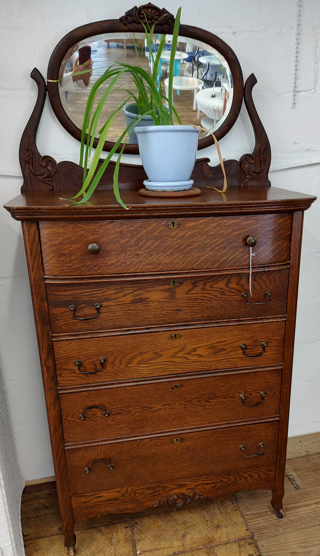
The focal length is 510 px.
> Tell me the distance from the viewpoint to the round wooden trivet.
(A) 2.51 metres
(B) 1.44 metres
B
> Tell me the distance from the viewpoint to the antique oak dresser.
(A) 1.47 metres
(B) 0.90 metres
A
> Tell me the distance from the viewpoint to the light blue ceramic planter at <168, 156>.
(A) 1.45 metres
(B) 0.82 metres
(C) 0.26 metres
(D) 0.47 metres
A
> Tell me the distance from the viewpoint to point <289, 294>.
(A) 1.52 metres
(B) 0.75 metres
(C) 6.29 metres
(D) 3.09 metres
A
